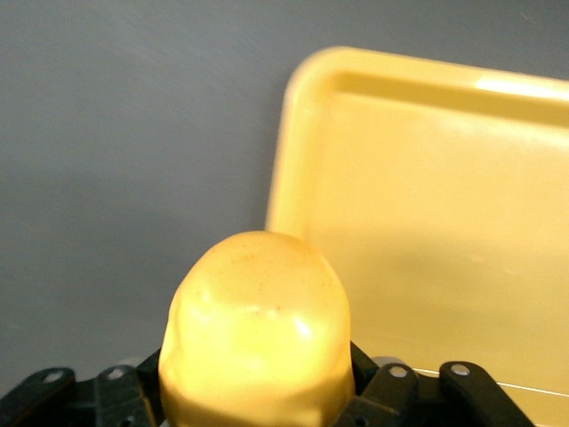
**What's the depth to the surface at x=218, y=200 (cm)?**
28.0 cm

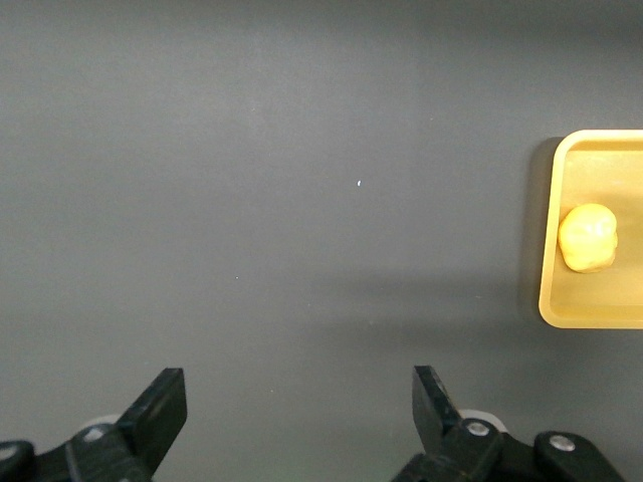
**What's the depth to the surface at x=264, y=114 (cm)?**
52.1 cm

